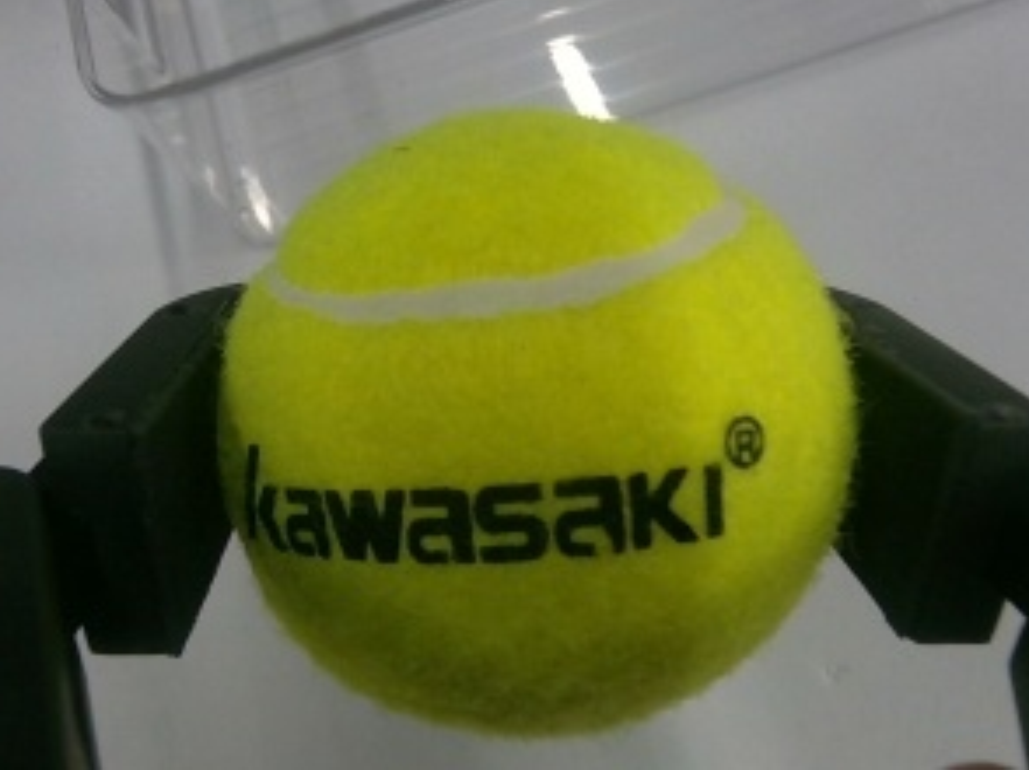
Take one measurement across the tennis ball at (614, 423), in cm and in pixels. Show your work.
True span ≈ 6.4 cm
Opposite edges: (222, 423), (852, 423)
Span in the image = 852 − 222 = 630 px
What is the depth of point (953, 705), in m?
0.170
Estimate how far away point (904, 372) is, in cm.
7.8
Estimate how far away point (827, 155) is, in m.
0.204
